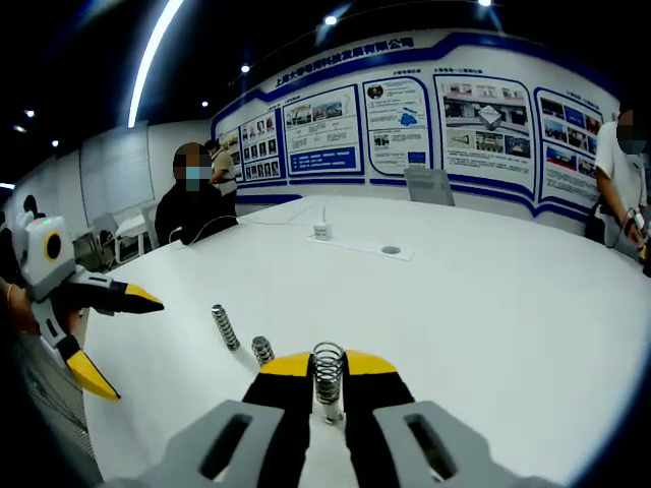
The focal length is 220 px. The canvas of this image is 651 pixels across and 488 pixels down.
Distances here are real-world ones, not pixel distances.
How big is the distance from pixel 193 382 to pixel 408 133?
88.43 inches

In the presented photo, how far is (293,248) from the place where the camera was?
488 mm

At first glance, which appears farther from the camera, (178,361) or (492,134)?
(492,134)

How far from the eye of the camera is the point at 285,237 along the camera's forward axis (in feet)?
1.85

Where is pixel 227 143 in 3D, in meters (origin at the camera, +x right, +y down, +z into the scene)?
(-2.051, -2.166, 3.558)

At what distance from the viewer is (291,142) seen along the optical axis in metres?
2.66

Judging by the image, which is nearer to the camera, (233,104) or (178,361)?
(178,361)

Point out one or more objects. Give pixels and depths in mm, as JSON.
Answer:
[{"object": "white power strip", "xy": [356, 245], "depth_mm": 473}]

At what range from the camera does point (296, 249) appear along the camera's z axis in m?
0.48

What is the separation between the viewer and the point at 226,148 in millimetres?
3638

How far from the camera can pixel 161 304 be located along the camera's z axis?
16.5 centimetres

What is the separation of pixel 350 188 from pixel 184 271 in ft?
7.43

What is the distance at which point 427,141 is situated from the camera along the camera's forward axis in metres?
1.68

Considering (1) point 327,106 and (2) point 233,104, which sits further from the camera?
(2) point 233,104

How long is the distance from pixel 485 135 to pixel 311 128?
1998 millimetres

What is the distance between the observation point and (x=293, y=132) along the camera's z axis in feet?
8.39

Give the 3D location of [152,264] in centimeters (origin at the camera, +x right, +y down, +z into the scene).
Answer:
(-51.1, 3.9, 46.0)

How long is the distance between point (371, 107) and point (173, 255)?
2.22 m
